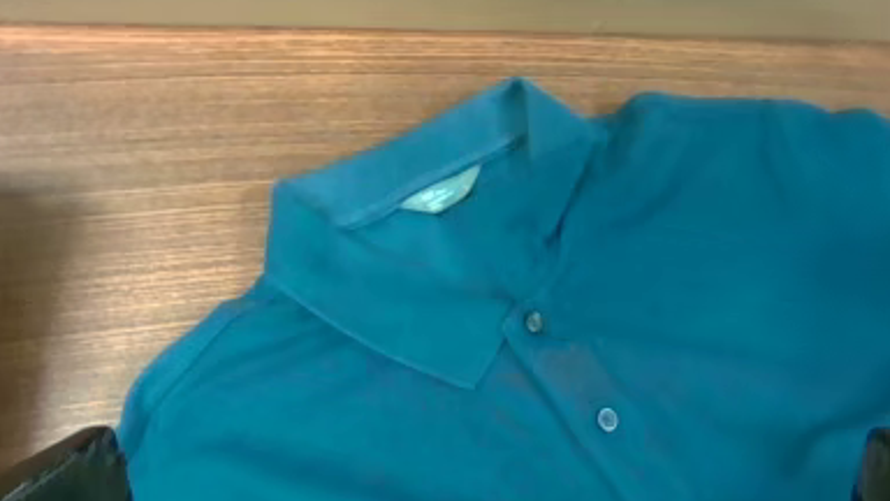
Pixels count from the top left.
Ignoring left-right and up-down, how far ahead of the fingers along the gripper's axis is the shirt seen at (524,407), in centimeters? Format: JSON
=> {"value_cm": 21.9}
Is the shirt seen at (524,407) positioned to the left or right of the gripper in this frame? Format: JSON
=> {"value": "right"}
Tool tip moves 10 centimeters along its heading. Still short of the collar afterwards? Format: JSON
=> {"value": true}
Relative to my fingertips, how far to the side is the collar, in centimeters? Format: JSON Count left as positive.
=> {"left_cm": 4.0}
